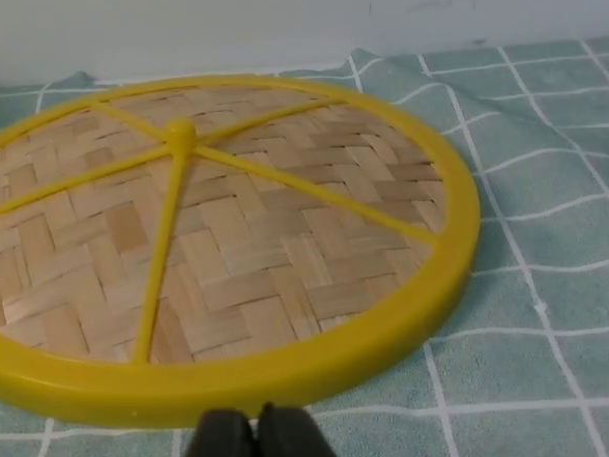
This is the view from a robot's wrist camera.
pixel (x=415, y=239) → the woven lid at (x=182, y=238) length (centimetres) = 9.4
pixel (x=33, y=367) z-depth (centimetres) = 32.8
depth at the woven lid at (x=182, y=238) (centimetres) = 37.9
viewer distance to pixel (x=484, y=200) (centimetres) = 43.6
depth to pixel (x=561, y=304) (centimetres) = 37.4
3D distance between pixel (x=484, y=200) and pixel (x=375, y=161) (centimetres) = 5.3
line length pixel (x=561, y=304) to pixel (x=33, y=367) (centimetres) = 20.2
